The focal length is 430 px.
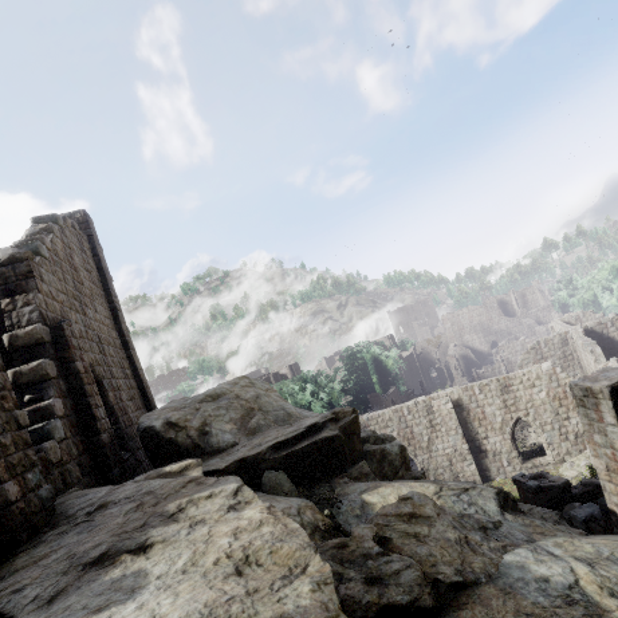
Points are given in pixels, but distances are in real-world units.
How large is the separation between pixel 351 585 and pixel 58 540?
4027 millimetres

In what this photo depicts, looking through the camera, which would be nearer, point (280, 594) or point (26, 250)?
point (280, 594)

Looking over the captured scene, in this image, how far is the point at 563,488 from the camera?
13984 mm

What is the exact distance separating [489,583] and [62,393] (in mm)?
9993

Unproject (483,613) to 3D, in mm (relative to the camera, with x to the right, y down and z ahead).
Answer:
(2073, 3621, 4733)

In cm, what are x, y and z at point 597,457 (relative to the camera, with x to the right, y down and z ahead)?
(754, 392, 1044)

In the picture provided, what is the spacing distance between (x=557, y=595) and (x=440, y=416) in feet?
79.8

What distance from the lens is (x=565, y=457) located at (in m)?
25.1

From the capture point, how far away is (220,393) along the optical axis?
1502 cm

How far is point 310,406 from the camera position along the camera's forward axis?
40530mm

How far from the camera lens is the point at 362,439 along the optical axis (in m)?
15.6

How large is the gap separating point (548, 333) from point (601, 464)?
58.4 meters

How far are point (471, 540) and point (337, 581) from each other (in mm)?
2061

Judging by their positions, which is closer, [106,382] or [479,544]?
[479,544]

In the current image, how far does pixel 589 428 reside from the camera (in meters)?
10.4

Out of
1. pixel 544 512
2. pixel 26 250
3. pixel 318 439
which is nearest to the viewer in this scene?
pixel 544 512

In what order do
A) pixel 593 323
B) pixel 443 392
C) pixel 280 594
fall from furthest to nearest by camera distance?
pixel 593 323, pixel 443 392, pixel 280 594

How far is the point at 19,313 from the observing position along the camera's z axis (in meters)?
11.2

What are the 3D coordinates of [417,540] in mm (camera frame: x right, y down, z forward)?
(1585, 3378, 5910)

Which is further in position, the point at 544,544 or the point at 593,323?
the point at 593,323

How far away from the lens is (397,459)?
598 inches

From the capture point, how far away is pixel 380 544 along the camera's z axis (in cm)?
599

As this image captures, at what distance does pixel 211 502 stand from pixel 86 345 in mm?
10917
